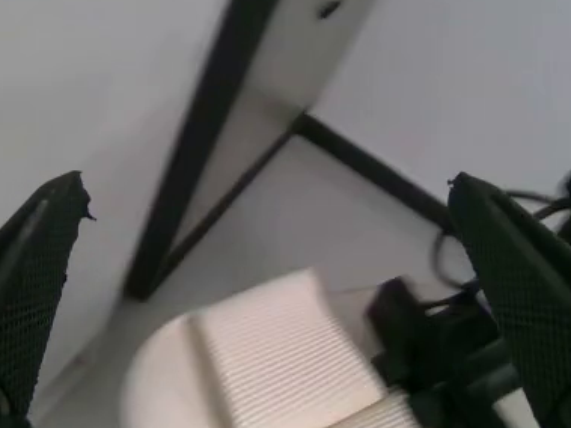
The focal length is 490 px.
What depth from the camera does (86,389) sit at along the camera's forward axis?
0.63 meters

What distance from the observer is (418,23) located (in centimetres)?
109.4

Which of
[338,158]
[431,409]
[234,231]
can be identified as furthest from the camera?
[338,158]

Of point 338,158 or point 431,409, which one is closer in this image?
point 431,409

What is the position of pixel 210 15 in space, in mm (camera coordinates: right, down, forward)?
(-61, -159, 385)

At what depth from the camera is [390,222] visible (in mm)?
1209

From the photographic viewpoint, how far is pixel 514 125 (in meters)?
1.18

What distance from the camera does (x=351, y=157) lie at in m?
1.27

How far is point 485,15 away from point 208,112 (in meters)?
0.85

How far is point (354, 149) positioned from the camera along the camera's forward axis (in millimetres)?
1263

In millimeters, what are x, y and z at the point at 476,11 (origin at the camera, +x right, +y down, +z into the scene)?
(393, -424, 1060)

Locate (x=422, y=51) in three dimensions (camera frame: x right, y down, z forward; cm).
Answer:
(30.2, -36.5, 113.3)

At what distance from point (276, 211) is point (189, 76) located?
2.059 ft

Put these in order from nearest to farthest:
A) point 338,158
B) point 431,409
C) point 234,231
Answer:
point 431,409, point 234,231, point 338,158

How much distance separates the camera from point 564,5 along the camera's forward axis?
39.84 inches

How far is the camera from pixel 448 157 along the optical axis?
127.4 cm

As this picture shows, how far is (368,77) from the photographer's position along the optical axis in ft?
3.87

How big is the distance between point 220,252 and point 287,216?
0.669 ft

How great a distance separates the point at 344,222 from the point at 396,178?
0.750 feet

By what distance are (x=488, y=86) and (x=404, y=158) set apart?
260 millimetres

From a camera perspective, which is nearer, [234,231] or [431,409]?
[431,409]

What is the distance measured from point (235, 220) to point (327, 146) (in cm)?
41.1
